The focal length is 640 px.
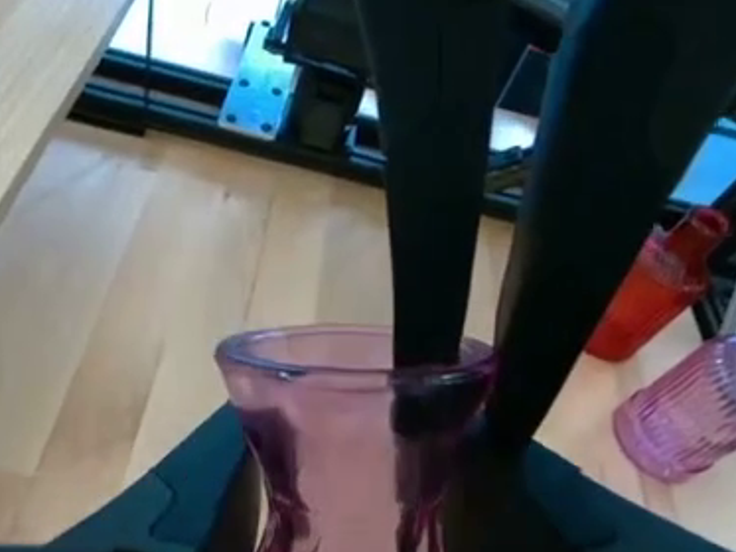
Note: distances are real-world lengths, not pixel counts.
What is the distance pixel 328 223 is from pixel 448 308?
0.435 meters

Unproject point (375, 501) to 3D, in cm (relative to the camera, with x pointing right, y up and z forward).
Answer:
(0.1, -2.8, 7.9)

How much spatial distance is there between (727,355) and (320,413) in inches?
15.91

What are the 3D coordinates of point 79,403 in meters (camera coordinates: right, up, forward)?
(-0.170, -0.075, 0.354)

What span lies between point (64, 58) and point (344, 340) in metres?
0.294

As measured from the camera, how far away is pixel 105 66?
1.716 ft

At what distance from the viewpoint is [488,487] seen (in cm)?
7.7

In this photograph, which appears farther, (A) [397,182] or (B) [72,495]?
(B) [72,495]

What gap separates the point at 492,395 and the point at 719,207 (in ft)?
1.911

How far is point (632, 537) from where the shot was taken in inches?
2.49

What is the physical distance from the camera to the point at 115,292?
1.345 ft

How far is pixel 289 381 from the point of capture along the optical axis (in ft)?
0.248

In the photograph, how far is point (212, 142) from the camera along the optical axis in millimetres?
530

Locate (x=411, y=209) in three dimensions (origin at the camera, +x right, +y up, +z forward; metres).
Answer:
(0.005, 0.008, 0.079)

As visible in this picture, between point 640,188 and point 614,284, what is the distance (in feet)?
0.036

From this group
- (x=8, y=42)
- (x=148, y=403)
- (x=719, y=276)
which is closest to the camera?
(x=8, y=42)

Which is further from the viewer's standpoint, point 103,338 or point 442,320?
point 103,338

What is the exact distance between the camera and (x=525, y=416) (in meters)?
0.082

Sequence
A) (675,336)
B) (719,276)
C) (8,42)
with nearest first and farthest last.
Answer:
(8,42)
(675,336)
(719,276)

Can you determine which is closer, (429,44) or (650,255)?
(429,44)

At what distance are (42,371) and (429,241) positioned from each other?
0.350 meters

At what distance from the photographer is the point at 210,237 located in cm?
46.6

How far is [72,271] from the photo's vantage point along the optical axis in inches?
16.15
